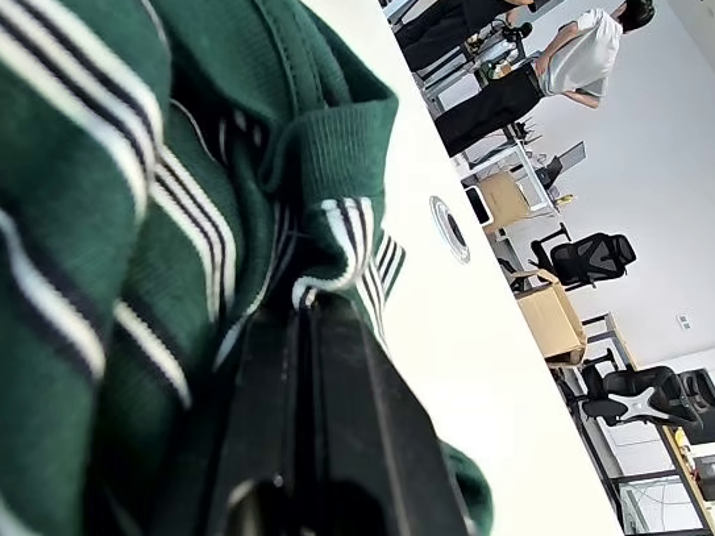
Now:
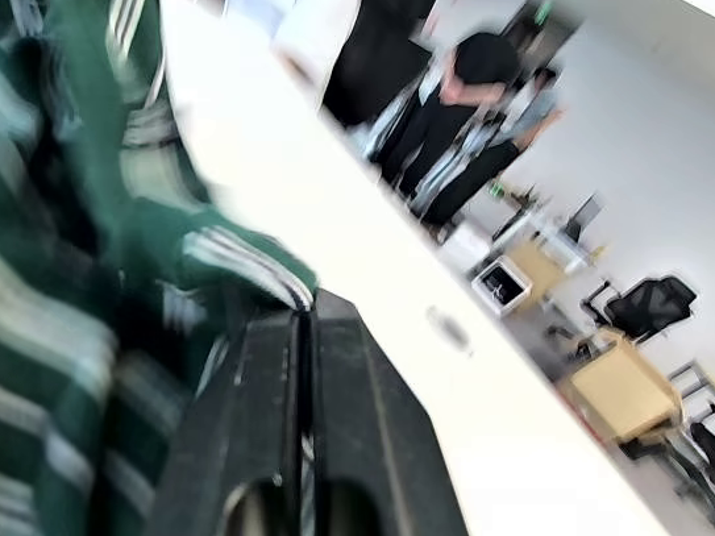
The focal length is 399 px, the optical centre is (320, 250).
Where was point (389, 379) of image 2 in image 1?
on the gripper
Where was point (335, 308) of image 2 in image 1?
on the gripper
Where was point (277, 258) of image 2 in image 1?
moved
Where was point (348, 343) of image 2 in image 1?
on the gripper
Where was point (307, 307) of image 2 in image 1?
on the gripper
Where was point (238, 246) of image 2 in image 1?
moved
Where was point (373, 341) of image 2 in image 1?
on the gripper
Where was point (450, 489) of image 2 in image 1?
on the gripper
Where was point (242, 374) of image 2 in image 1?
on the gripper
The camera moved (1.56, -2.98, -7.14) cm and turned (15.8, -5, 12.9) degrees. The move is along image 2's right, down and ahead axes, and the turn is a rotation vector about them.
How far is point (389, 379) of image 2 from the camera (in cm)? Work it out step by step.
Same point in image 1: it moves with the camera, so can't triangulate
Estimated depth ≈ 6.4 cm
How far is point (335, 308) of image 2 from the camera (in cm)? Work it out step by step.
Same point in image 1: it moves with the camera, so can't triangulate
Estimated depth ≈ 7.6 cm
